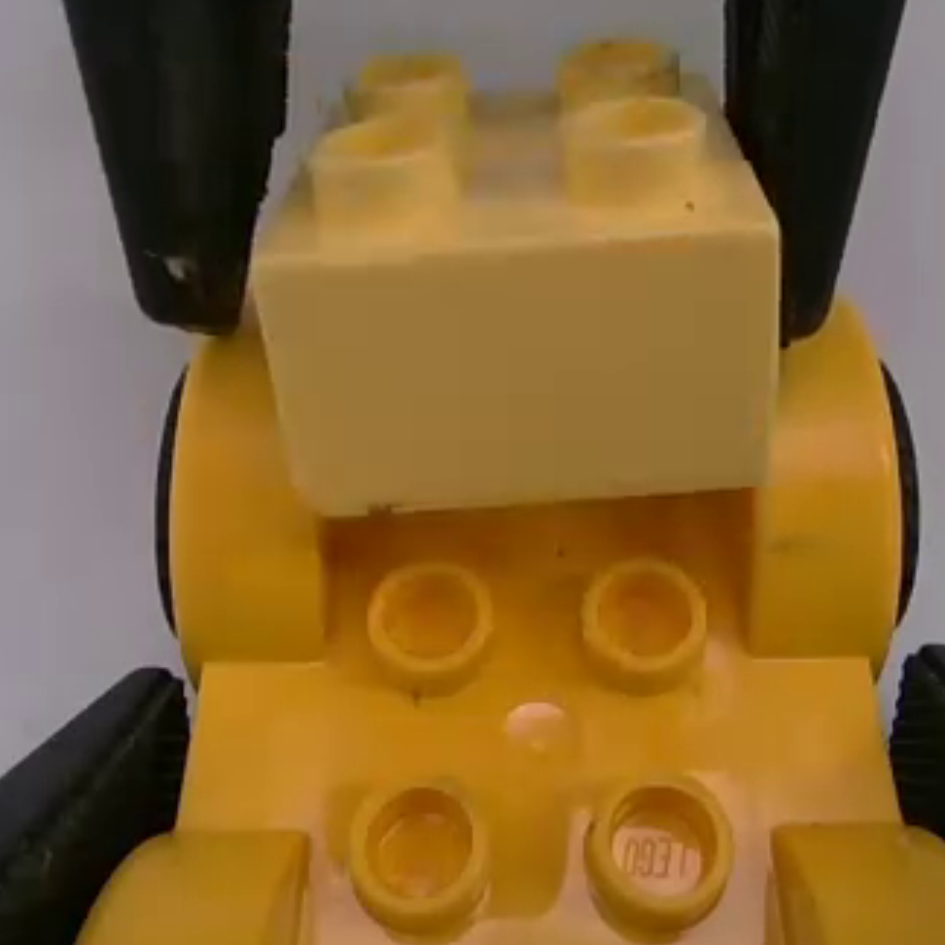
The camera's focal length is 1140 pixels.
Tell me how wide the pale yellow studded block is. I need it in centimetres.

3.4 cm

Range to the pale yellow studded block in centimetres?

7.5 cm

